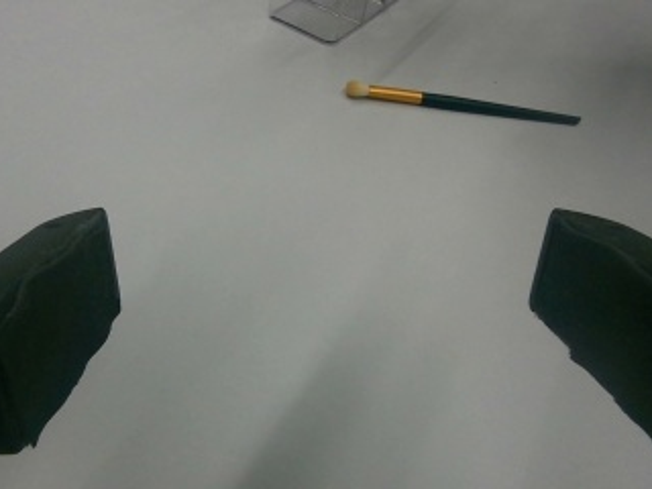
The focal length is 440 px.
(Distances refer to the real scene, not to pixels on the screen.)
Operator: Please give distance of the spot at [414, 351] from the spot at [15, 178]. Tell me briefly.
Robot: Looks like 0.203 metres.
Operator: Please give distance of the spot at [90, 164] from the spot at [526, 141]. Tell me briefly.
Robot: Looks like 0.254 metres.
Operator: Please give distance of the spot at [200, 164] from the spot at [64, 367]. Tell me briefly.
Robot: Looks like 0.176 metres.
Operator: The spot at [418, 432] or the spot at [200, 164], farther from camera? Tell me briefly.
Robot: The more distant is the spot at [200, 164].
